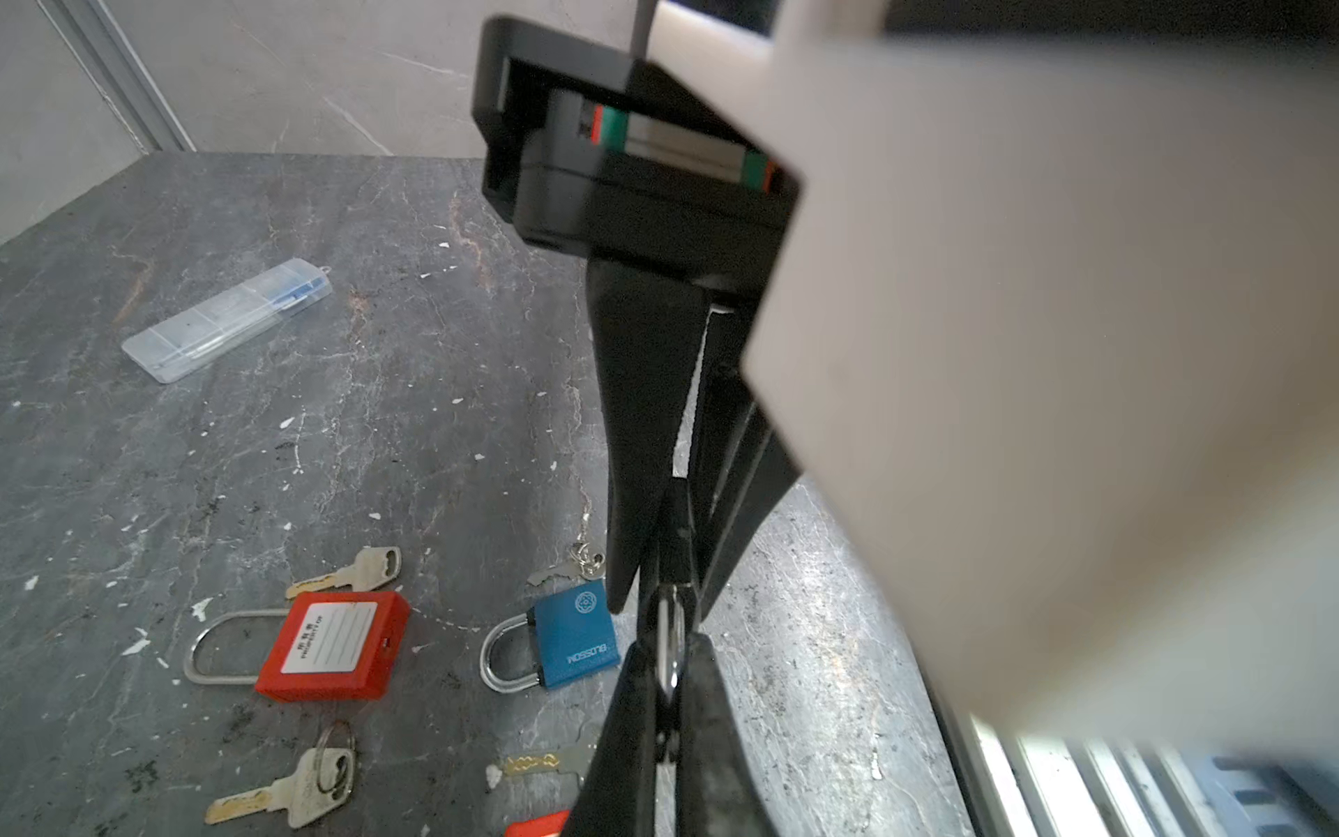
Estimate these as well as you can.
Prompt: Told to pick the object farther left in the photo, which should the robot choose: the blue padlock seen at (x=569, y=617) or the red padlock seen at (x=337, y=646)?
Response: The red padlock

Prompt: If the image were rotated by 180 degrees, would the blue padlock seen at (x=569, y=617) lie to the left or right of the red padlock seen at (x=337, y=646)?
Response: Left

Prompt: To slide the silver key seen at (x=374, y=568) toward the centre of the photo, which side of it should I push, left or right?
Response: Left

